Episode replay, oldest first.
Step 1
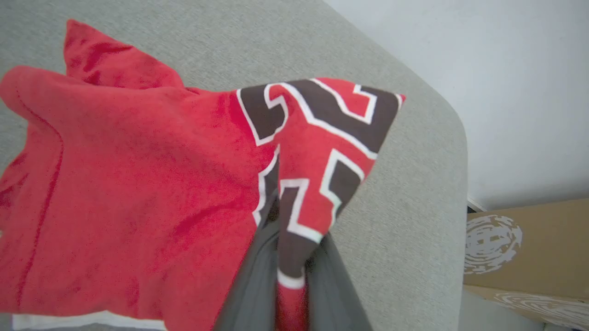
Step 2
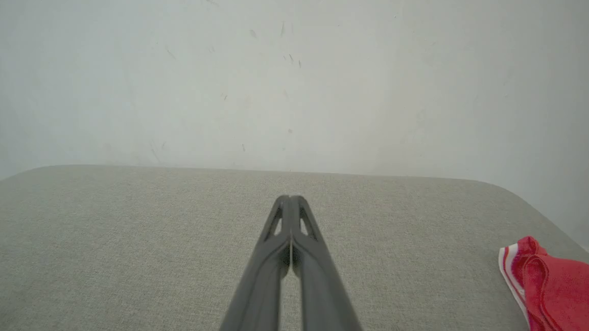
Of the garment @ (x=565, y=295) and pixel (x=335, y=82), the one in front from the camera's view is the garment @ (x=565, y=295).
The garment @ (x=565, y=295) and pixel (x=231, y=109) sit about 0.65 metres from each other.
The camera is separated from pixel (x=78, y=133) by 0.73 metres.
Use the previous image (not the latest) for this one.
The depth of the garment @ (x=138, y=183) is 0.15 metres.
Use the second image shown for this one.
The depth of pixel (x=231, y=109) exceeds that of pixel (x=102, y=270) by 0.39 metres.
